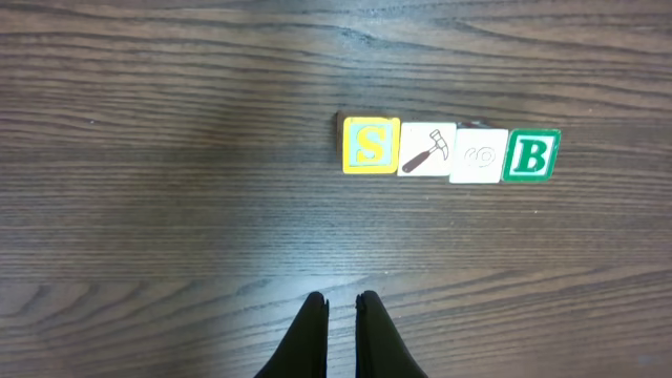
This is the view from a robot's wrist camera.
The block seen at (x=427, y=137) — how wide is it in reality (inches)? 1.1
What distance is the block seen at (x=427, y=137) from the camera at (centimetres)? 17.8
